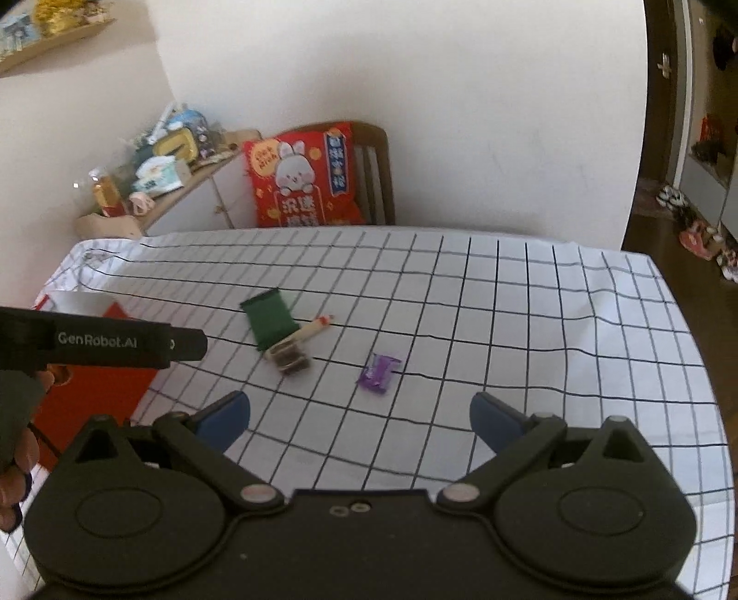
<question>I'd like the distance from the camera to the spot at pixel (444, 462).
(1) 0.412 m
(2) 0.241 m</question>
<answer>2</answer>
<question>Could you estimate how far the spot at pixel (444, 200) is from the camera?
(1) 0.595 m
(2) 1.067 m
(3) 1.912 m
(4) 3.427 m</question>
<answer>2</answer>
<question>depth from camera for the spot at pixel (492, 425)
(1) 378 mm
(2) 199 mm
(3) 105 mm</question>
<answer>3</answer>
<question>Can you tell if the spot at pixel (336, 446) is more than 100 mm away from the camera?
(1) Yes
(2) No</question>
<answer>1</answer>
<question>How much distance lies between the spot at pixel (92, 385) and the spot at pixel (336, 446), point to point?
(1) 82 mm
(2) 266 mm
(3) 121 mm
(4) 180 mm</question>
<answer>2</answer>
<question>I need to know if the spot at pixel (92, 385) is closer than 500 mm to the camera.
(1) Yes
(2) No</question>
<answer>1</answer>
